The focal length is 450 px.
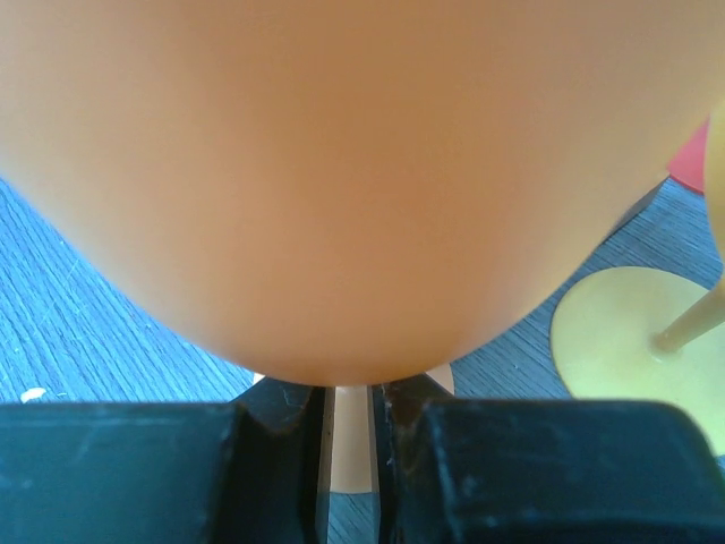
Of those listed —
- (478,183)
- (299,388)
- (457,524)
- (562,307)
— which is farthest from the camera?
(562,307)

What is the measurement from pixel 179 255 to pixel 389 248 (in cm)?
2.9

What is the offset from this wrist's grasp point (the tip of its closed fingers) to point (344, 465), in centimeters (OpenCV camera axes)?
(-0.2, 4.8, 0.7)

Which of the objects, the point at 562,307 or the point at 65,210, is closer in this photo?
the point at 65,210

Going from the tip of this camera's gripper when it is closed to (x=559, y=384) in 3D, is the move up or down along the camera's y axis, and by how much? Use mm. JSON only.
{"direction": "down", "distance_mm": 22}

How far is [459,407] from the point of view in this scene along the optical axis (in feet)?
0.111

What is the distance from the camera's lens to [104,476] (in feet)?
0.101

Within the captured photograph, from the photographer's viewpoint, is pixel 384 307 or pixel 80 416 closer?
pixel 80 416

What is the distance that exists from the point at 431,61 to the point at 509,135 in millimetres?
12

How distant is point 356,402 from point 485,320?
4.12 inches

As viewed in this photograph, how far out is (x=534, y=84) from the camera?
44 millimetres

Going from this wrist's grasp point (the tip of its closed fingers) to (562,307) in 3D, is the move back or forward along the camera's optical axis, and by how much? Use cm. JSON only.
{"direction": "forward", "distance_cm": 2.7}

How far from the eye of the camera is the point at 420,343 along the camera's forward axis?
74 mm

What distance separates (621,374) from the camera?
0.160 metres

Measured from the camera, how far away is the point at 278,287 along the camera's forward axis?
63mm

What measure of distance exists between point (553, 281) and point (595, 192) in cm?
1.9

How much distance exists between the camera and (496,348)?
0.172 metres

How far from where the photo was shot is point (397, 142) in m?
0.047

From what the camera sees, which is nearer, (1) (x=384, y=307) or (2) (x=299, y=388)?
(1) (x=384, y=307)

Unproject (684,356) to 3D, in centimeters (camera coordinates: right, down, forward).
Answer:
(12.0, 2.9, 16.0)

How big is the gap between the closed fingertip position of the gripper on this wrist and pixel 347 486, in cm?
5.4

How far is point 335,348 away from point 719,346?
0.163 metres

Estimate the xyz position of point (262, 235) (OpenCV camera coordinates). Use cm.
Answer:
(-1.2, -0.5, 5.6)

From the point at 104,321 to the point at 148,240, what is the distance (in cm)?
16.0

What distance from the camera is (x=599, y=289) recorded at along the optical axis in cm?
17.9

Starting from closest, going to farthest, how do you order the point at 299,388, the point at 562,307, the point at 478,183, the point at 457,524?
the point at 457,524
the point at 478,183
the point at 299,388
the point at 562,307

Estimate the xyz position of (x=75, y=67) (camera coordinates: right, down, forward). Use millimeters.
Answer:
(-28, -21, 44)
